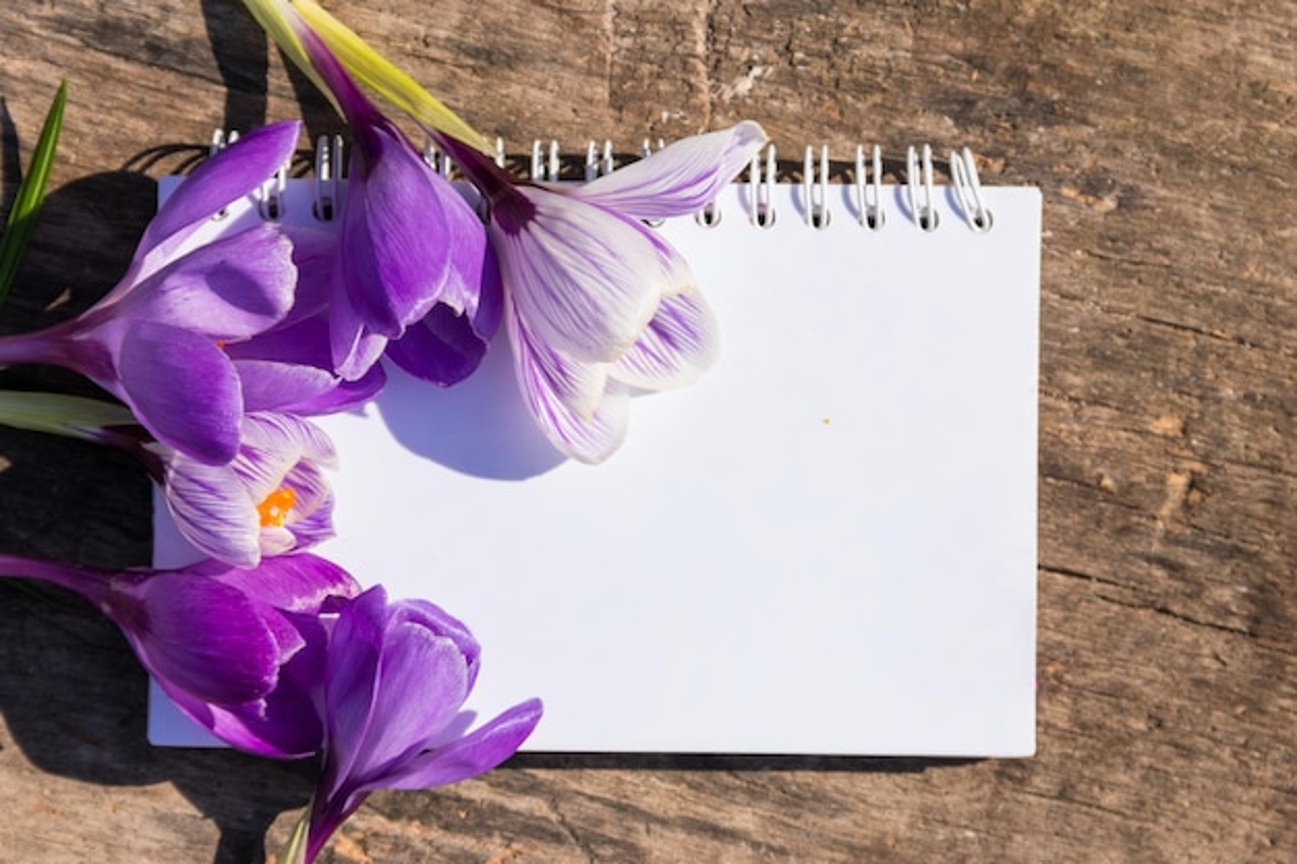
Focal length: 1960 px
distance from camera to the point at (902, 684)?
Roughly 34.6 centimetres.
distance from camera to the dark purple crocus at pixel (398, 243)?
Roughly 30.4 centimetres.
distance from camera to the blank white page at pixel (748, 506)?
Roughly 34.5 centimetres.
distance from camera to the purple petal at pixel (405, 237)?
Roughly 30.4 centimetres.
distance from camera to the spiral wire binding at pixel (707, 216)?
Roughly 34.4 centimetres.
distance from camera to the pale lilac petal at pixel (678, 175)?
Roughly 31.5 centimetres.
